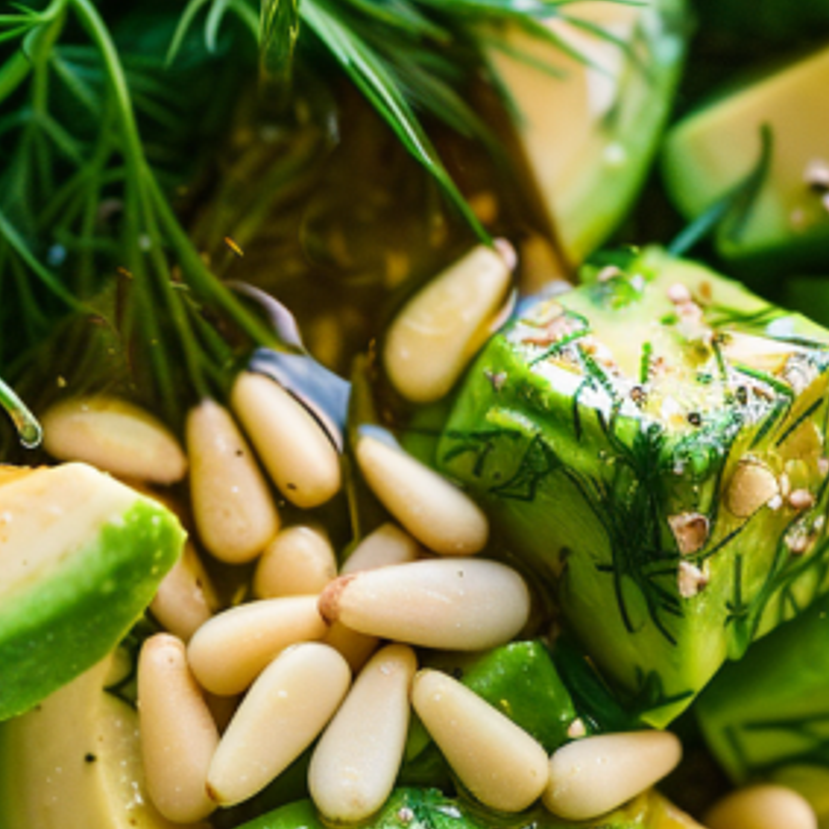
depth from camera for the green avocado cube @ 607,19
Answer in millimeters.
209 mm

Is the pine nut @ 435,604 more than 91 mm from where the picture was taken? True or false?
true

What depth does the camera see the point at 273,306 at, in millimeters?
200 mm

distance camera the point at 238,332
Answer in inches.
7.8 in

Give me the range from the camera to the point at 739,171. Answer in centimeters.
20.8 cm

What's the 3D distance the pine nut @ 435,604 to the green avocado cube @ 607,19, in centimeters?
4.8 cm

